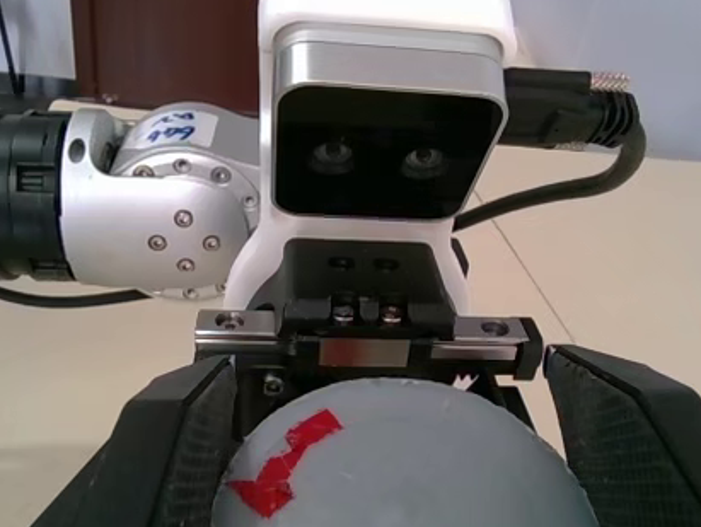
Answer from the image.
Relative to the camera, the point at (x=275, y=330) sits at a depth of 13.3 cm.
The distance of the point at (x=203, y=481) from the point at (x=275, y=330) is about 5.7 cm.
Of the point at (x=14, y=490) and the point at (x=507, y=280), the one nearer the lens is the point at (x=14, y=490).
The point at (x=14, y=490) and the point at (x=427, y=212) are 25.2 cm apart.
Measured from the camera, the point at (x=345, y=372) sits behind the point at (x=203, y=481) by 5.8 cm.
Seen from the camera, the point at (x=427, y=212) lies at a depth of 14.9 cm.
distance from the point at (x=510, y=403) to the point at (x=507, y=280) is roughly 37.7 cm
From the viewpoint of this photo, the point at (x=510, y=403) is 14.5 cm away.
